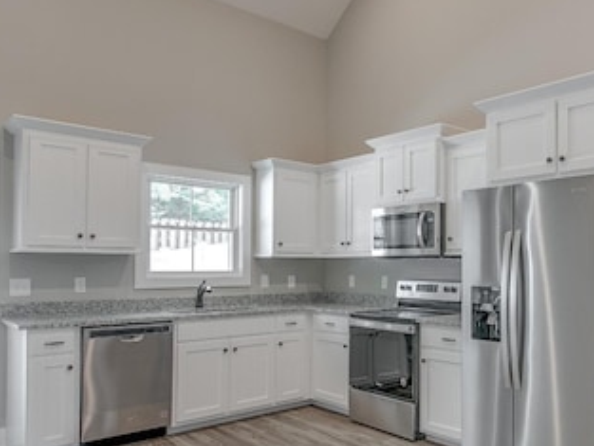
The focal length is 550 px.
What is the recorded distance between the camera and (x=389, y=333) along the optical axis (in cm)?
435

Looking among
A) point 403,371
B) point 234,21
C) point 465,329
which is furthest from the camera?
point 234,21

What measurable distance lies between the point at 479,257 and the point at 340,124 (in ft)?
10.9

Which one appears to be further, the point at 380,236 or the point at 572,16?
the point at 380,236

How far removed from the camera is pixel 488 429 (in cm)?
314

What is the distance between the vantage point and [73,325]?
4255 mm

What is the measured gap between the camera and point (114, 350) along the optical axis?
14.4 feet

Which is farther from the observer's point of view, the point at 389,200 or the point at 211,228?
the point at 211,228

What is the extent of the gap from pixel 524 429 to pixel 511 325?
24.0 inches

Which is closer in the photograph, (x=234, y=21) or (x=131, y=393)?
(x=131, y=393)

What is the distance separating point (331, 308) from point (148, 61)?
2771 mm

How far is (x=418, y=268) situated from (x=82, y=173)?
113 inches

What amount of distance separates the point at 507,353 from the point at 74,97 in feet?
13.2

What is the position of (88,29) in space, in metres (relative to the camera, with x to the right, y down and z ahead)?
(-1.67, -1.60, 5.16)

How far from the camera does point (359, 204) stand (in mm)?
5400

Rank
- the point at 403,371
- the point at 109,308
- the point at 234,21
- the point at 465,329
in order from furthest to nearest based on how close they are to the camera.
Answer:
the point at 234,21 > the point at 109,308 > the point at 403,371 > the point at 465,329

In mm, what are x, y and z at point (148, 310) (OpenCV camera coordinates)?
(-1229, 772, 5059)

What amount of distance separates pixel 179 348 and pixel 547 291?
2.97m

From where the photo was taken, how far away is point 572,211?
2769 millimetres

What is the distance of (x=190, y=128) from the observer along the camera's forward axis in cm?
560

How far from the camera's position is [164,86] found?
5.49m

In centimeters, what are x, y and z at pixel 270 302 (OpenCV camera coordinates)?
(-24, 83, 577)

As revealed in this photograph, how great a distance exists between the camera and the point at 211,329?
4.77 meters
